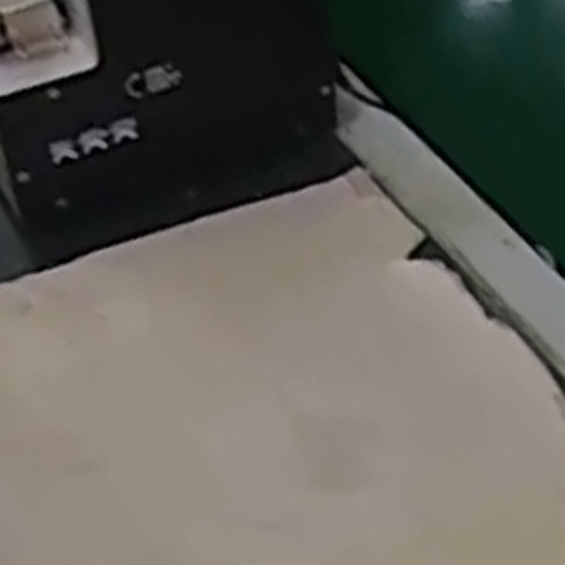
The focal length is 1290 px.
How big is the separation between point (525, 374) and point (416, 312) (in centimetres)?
6.2

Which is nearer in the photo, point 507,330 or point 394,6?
point 507,330

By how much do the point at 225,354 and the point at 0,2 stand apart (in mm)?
209

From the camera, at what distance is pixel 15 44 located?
0.648 metres

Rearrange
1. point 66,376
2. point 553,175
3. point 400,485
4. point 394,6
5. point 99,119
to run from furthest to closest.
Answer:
point 553,175 → point 394,6 → point 99,119 → point 66,376 → point 400,485

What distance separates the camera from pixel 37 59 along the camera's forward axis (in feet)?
2.138

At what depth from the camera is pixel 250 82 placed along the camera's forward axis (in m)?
0.713

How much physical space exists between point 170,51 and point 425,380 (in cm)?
21.9

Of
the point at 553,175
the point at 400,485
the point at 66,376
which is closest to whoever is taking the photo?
the point at 400,485

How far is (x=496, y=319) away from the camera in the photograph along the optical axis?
1.944 ft

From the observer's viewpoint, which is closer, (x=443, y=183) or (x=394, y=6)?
(x=443, y=183)

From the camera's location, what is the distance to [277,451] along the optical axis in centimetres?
53.7

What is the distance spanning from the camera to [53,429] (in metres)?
0.552

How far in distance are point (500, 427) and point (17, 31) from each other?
0.994 ft

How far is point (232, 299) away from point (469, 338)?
0.119 metres

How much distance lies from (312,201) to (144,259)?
95mm

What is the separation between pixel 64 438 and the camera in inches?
21.48

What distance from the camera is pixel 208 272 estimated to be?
2.115 feet

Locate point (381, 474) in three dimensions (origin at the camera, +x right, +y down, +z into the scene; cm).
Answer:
(4.1, 7.9, 52.7)

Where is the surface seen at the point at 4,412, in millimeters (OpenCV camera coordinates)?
(-119, 56, 558)

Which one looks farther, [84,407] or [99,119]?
[99,119]

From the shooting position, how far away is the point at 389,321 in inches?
23.18

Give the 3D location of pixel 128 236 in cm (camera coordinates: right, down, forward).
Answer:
(-7.8, -2.3, 67.0)
